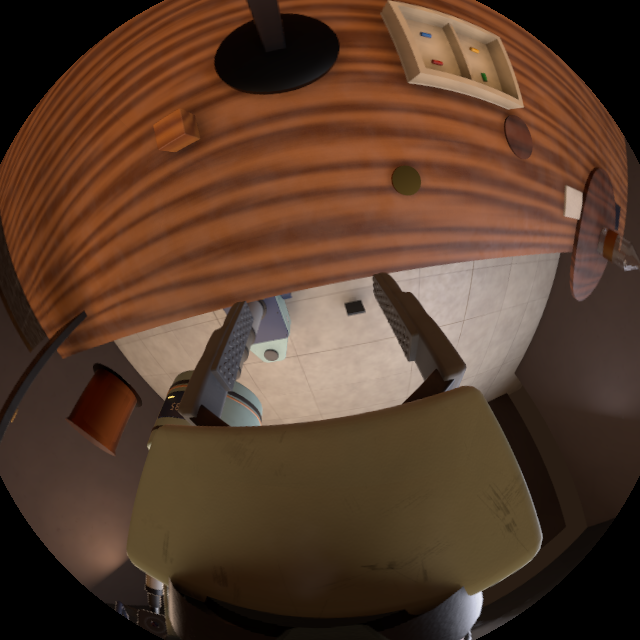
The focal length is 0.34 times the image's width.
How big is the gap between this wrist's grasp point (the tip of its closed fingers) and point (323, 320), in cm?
141.0

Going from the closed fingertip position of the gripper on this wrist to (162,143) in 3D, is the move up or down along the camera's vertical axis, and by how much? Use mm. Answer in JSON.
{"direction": "up", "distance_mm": 233}

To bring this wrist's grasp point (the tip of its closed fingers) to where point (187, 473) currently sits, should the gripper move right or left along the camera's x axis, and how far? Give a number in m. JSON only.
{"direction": "left", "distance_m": 0.023}

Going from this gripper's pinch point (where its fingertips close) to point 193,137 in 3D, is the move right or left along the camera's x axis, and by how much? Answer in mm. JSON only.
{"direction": "left", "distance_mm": 178}

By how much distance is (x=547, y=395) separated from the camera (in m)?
1.543

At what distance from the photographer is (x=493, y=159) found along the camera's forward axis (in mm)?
224

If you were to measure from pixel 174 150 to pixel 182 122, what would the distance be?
0.200ft

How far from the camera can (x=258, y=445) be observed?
3.7 cm

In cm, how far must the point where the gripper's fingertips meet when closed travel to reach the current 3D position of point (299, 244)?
22.3

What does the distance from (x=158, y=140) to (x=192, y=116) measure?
64 mm

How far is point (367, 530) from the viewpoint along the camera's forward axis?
2.1cm

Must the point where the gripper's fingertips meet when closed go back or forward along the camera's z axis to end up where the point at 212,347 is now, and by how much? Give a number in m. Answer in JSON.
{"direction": "back", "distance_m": 0.039}

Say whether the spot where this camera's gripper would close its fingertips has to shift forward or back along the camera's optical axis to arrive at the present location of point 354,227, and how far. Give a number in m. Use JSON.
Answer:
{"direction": "forward", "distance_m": 0.181}

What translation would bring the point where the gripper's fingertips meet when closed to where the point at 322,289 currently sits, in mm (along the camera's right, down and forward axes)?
(23, -186, 1266)

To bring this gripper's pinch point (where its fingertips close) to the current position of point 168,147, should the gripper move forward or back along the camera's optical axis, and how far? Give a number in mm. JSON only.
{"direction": "forward", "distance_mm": 47}

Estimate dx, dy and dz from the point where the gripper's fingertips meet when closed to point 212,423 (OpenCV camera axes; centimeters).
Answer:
(-3.1, 5.0, -7.2)

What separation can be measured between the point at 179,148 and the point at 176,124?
0.179 feet

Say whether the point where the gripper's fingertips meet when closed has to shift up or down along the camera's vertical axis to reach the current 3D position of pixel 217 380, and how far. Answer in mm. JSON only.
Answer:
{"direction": "down", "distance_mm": 42}

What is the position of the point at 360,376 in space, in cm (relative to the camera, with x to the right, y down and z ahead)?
(37.8, 52.8, 193.2)

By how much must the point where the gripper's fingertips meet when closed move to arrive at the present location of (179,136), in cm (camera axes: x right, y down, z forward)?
(-18.4, -23.4, 3.4)
